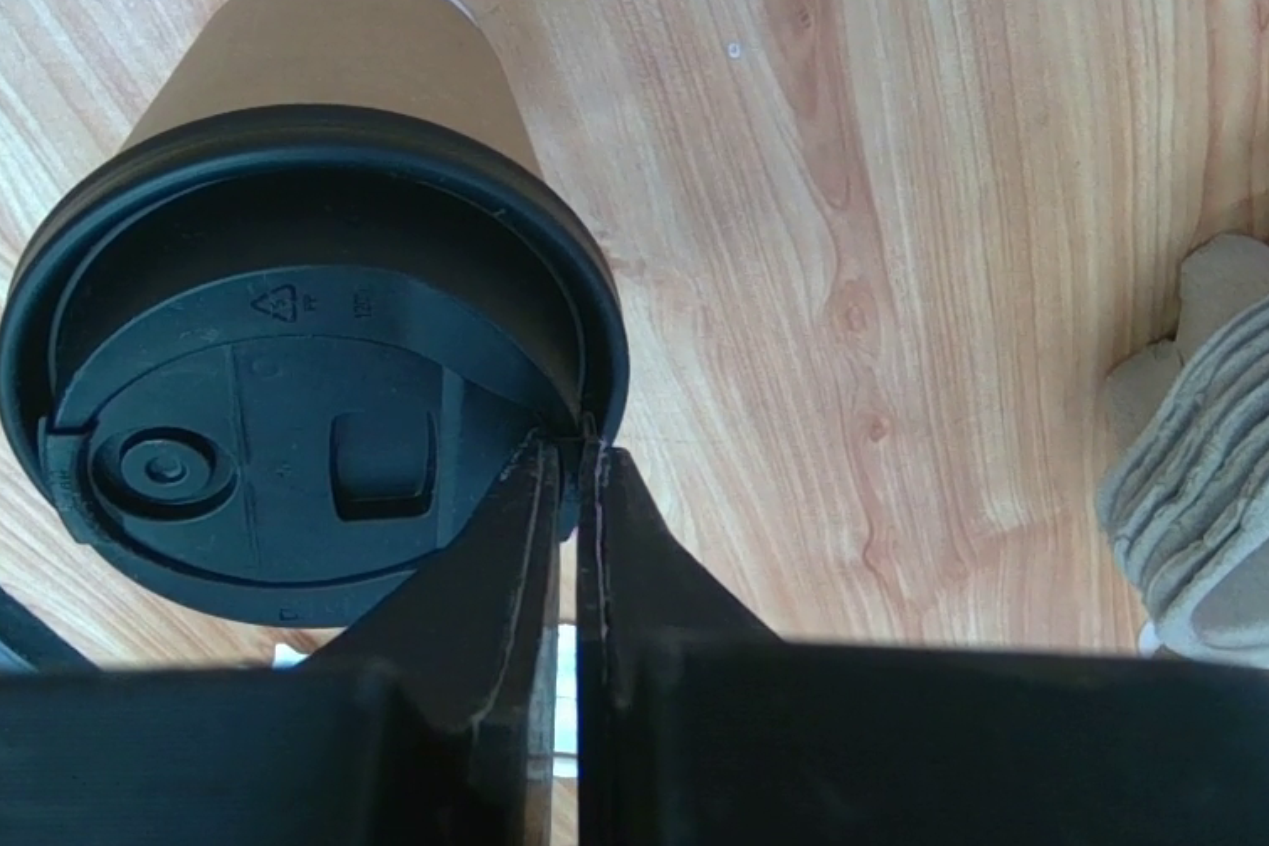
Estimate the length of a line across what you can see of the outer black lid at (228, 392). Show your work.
Actual size ≈ 7.7 cm
Endpoints: (62, 513), (528, 174)
Size in pixels = √((528 - 62)² + (513 - 174)²) = 576 px
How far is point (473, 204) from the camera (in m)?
0.142
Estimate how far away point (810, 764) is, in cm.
3.2
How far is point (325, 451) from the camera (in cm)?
14.5
